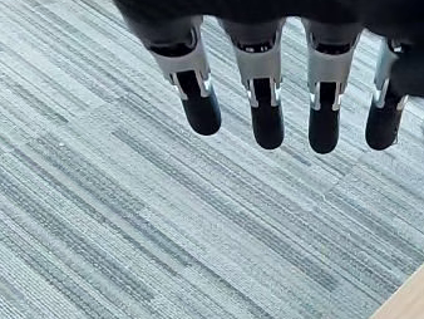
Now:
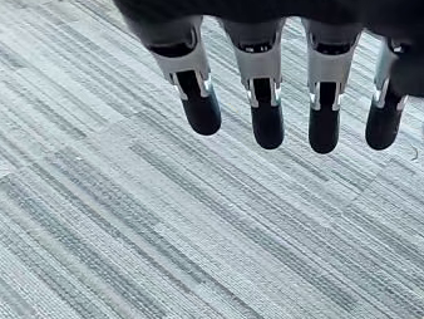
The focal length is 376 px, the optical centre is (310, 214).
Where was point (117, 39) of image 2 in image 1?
[95, 22]
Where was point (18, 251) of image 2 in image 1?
[3, 237]
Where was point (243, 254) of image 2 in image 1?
[229, 238]
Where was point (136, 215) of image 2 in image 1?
[121, 200]
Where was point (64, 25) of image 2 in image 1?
[41, 7]
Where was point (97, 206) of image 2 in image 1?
[81, 192]
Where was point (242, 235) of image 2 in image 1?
[227, 219]
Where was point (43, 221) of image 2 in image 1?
[27, 207]
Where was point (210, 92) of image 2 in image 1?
on the gripper
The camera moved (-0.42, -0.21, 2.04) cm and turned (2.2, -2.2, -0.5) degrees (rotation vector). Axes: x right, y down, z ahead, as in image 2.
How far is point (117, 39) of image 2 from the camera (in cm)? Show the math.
In image 1: (95, 22)
Lens distortion: small
Corrected for the turn = (95, 22) rotated by (-2.2, 2.2, 0.5) degrees = (119, 42)
Disparity in y = 42 - 39 = 3 px, too small to triangulate
Depth ≈ 92.7 cm
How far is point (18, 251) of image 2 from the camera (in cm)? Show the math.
In image 1: (3, 237)
Lens distortion: small
Corrected for the turn = (3, 237) rotated by (-2.2, 2.2, 0.5) degrees = (25, 248)
Disparity in x = 25 - 18 = 7 px, too small to triangulate
Depth ≈ 56.3 cm
